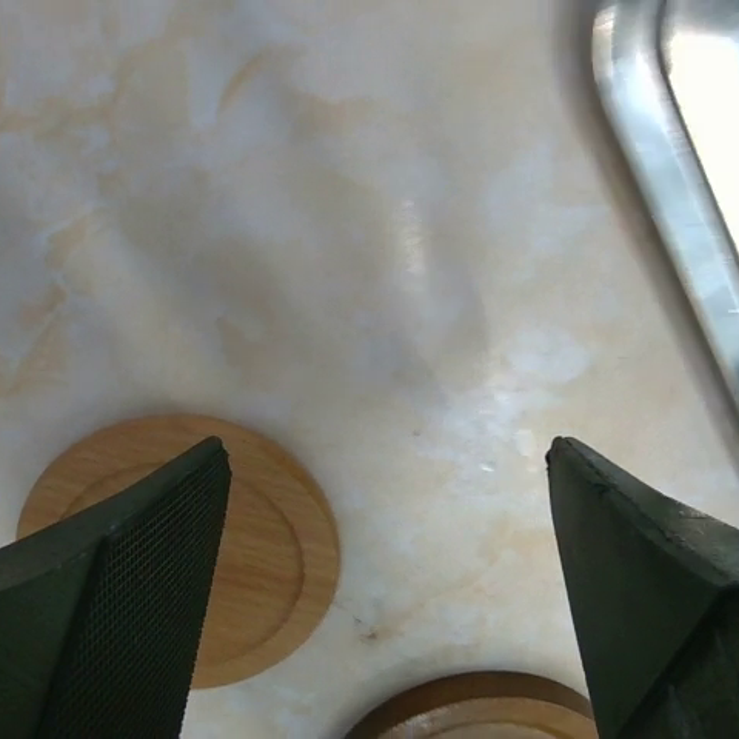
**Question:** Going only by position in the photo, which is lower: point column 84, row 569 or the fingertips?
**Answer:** Point column 84, row 569

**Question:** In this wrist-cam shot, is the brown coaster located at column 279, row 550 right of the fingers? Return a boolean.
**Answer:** False

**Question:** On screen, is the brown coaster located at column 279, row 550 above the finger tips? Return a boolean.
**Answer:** False

